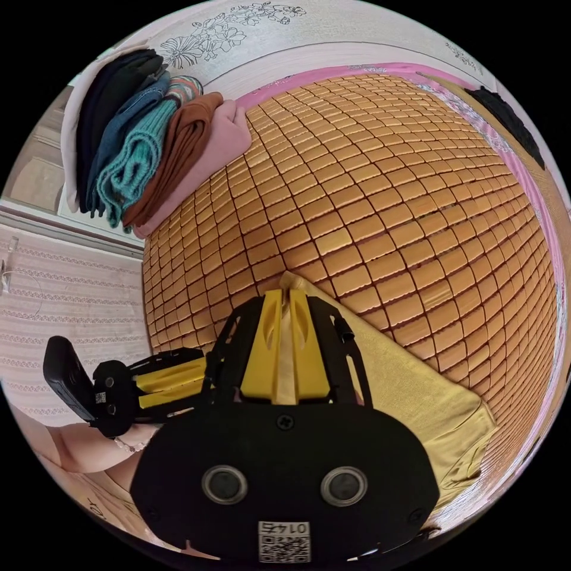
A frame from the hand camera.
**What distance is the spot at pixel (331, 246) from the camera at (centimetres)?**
16.5 cm from the camera.

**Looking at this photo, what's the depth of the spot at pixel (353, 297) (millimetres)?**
It's about 154 mm away.

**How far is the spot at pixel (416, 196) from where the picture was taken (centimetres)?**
About 13.6 cm.

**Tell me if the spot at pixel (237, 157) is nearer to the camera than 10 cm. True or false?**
false

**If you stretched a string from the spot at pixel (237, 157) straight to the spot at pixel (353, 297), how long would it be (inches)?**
Straight line: 11.1 in.

